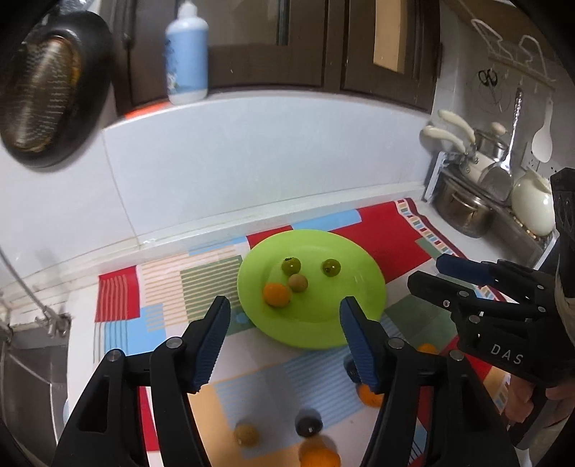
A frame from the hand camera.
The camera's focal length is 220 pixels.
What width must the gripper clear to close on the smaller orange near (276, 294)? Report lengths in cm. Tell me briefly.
Probably around 4 centimeters.
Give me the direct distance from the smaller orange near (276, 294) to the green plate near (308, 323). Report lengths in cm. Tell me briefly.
Roughly 6 centimeters in a straight line.
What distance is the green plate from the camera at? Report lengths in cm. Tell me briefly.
It's roughly 27 centimeters from the lens.
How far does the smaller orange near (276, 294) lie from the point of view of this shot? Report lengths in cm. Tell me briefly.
The smaller orange near (276, 294) sits about 28 centimeters away.
